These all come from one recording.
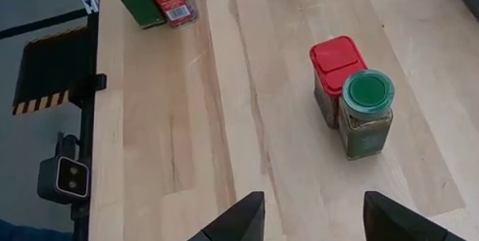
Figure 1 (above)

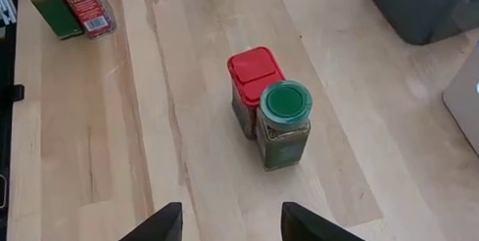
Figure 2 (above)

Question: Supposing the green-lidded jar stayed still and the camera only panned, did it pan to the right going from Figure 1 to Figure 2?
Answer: yes

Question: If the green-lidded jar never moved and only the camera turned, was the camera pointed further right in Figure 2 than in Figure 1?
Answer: yes

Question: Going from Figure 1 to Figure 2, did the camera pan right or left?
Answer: right

